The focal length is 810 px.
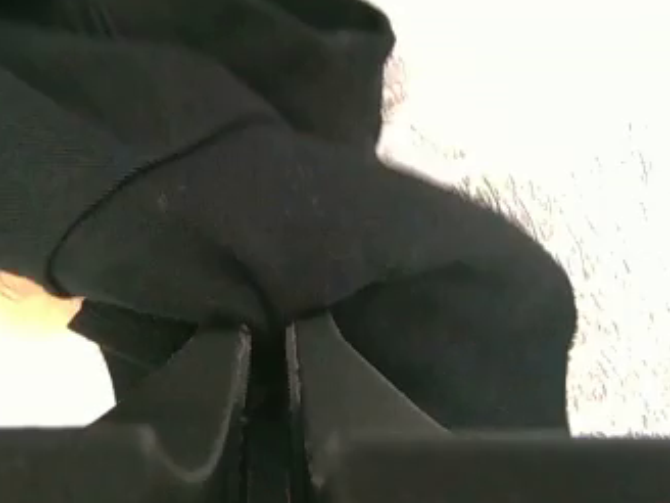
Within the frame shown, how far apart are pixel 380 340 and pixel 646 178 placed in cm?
10.0

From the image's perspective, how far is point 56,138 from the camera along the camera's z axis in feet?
0.465

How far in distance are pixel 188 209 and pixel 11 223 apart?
0.106 feet

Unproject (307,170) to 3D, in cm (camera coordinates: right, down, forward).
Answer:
(-0.5, -1.6, 15.4)

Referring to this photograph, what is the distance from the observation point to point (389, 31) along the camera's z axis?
0.187 metres

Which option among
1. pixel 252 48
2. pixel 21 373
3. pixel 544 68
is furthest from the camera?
pixel 21 373

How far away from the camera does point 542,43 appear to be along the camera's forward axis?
0.214 metres

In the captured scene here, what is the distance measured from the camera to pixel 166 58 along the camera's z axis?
0.157 metres

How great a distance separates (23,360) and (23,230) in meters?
0.110

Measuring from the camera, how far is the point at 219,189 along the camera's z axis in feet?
0.478

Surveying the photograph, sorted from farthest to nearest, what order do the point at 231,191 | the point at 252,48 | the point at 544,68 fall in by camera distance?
the point at 544,68, the point at 252,48, the point at 231,191

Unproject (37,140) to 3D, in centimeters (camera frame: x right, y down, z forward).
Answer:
(-5.4, -2.0, 14.1)

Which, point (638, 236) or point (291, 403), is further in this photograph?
point (638, 236)

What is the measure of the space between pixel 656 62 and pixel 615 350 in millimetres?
82

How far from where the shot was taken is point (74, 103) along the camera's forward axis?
150mm

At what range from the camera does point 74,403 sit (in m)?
0.242

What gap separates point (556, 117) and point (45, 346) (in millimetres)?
161

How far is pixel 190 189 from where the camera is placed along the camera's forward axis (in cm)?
14.5

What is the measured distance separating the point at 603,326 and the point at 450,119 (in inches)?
2.95

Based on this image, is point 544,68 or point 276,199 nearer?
point 276,199

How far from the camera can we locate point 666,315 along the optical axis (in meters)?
0.237

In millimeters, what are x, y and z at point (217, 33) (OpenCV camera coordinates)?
(-25, -46, 165)

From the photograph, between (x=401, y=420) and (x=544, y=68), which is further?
(x=544, y=68)
